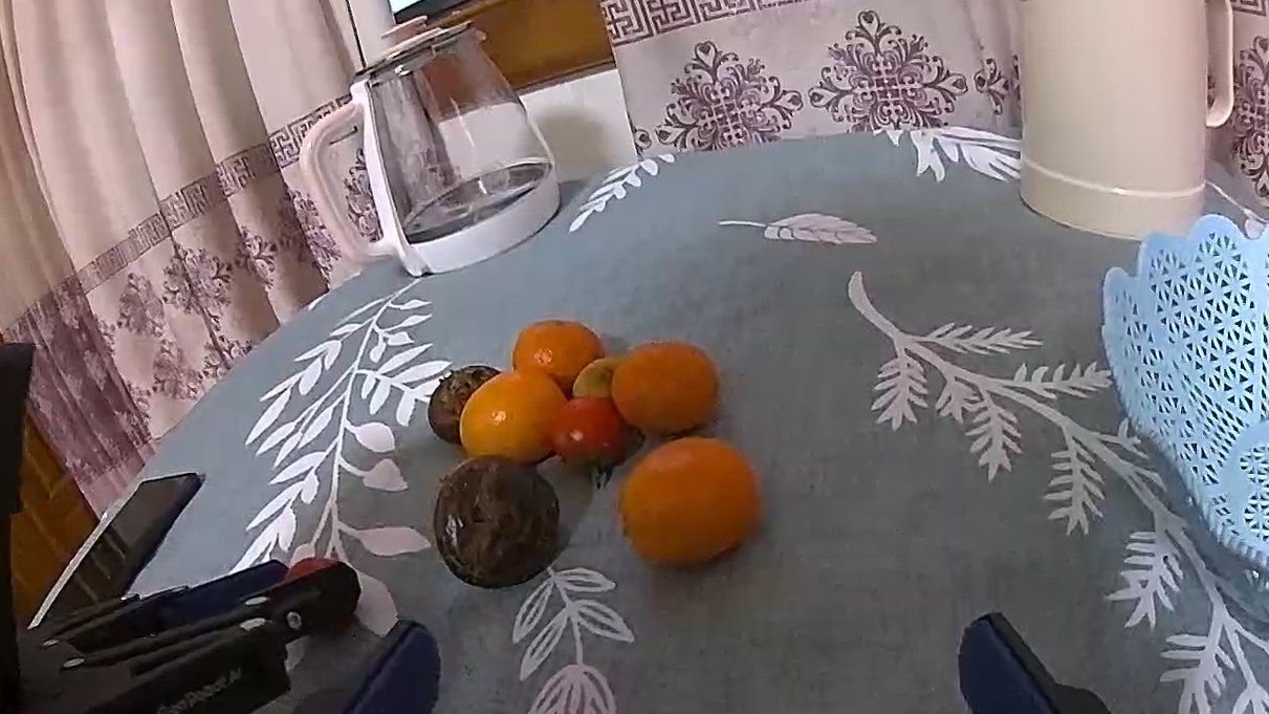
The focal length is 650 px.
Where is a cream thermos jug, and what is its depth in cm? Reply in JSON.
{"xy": [1124, 37], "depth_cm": 23.2}
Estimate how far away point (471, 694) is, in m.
0.172
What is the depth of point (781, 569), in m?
0.184
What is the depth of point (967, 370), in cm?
23.3
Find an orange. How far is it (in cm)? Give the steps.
Pixel: (688, 500)
Opposite edges: (619, 514), (757, 487)
Apparent size = √((757 − 619)² + (514 − 487)²) = 141 px
Physical size ≈ 4.1 cm
Distance from the camera = focal length × physical size ÷ apparent size = 650 × 4.1 ÷ 141 = 18.9 cm
